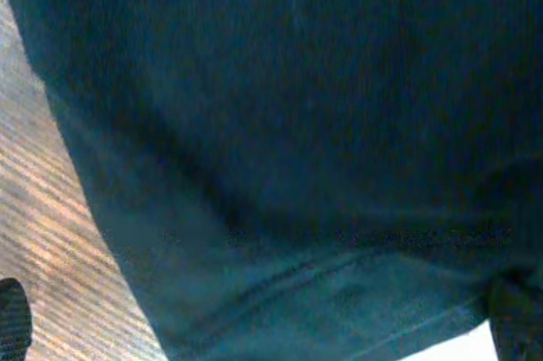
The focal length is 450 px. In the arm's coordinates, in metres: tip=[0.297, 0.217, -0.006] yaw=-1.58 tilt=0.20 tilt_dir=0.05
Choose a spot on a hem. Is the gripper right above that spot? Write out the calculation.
Hem: pixel (331, 295)
Going straight down, the gripper lands at: (242, 296)
Offset right in the picture: about 0.019 m
Offset up in the picture: about 0.001 m
Picture right, in the arm's axes = (cos(yaw), sin(yaw)) = (cos(-1.58), sin(-1.58)) = (-0.009, -1.000)
Picture up, in the arm's axes = (-sin(yaw), cos(yaw)) = (1.000, -0.009)
Move = offset right * picture right + offset up * picture up = 0.019 * (-0.009, -1.000) + 0.001 * (1.000, -0.009) = (0.001, -0.019) m
Goal = tip + move = (0.297, 0.217) + (0.001, -0.019) = (0.298, 0.198) m
Distance to move = sqrt(0.001^2 + (-0.019)^2) = 0.019 m
Lined up (within 0.02 m)? 0.019 < 0.02, so yes
